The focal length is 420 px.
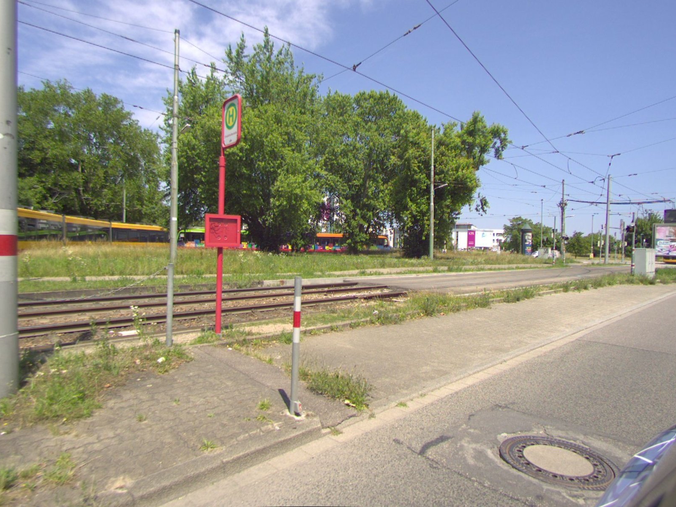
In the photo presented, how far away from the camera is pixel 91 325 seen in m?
6.98

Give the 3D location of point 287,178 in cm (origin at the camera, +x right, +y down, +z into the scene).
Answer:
(-449, -641, 3669)

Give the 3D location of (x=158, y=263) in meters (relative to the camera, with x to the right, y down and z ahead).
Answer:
(-7.34, 0.38, 16.69)

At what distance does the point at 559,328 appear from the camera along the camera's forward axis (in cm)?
835

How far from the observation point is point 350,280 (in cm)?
1693

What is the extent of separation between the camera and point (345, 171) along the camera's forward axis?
5027 centimetres

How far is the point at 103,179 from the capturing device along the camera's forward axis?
60022mm

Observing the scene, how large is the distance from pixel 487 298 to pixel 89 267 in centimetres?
1376

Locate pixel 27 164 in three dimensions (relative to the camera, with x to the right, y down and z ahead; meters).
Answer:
(-44.67, -12.24, 57.44)

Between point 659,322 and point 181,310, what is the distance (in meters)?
10.5

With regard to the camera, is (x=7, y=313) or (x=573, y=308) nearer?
(x=7, y=313)

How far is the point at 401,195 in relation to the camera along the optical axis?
123 feet

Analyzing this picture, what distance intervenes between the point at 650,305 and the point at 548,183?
1862 cm

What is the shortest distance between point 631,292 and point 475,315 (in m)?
10.8

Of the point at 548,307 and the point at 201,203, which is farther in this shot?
the point at 201,203

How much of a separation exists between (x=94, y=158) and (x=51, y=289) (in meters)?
56.2

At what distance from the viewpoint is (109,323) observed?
23.6 ft

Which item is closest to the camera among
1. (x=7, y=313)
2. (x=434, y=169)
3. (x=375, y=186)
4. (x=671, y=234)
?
(x=7, y=313)

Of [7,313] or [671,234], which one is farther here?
[671,234]

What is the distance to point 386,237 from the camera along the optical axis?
6854cm

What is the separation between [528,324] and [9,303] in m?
10.7

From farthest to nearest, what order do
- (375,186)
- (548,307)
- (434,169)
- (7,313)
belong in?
1. (375,186)
2. (434,169)
3. (548,307)
4. (7,313)

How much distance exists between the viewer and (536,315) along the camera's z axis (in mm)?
9708
